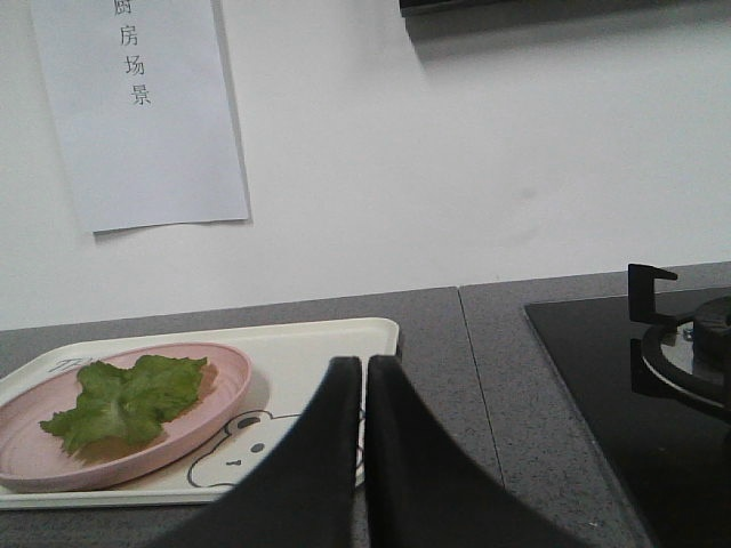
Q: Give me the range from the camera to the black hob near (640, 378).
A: ~0.414 metres
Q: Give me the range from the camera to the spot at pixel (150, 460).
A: ~0.359 metres
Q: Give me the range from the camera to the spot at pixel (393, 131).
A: ~0.666 metres
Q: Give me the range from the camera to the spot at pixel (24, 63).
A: ~0.681 metres
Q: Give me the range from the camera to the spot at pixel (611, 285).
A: ~0.628 metres
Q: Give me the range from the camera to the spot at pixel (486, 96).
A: ~0.651 metres
